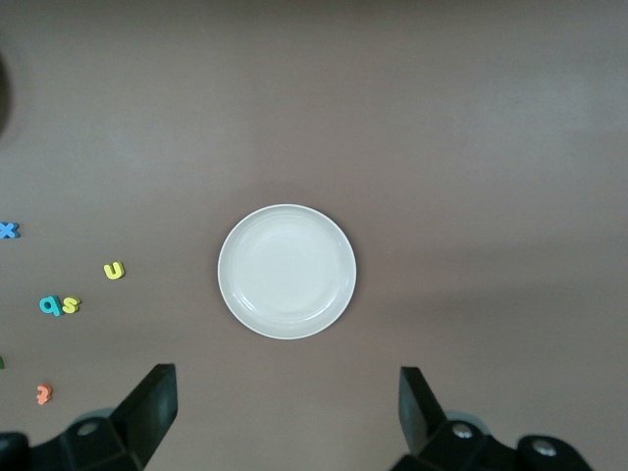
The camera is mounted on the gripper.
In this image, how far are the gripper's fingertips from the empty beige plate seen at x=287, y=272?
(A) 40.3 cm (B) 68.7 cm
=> A
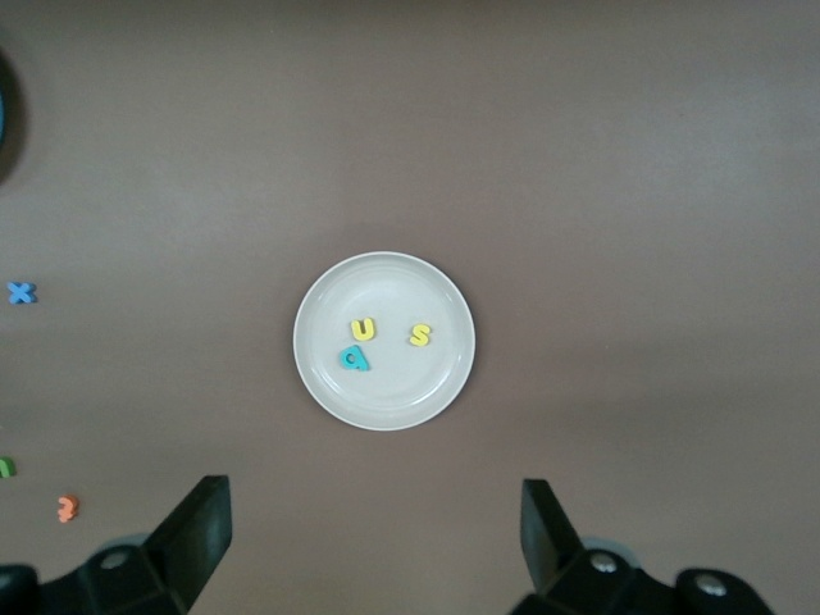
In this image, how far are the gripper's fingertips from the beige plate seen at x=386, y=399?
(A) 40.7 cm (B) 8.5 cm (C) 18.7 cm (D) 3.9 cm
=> A
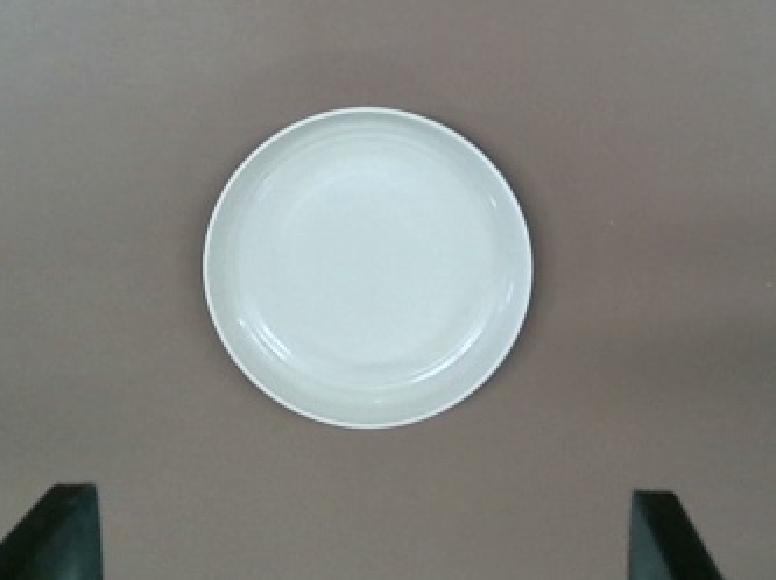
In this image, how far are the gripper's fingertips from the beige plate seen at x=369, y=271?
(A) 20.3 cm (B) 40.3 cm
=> B
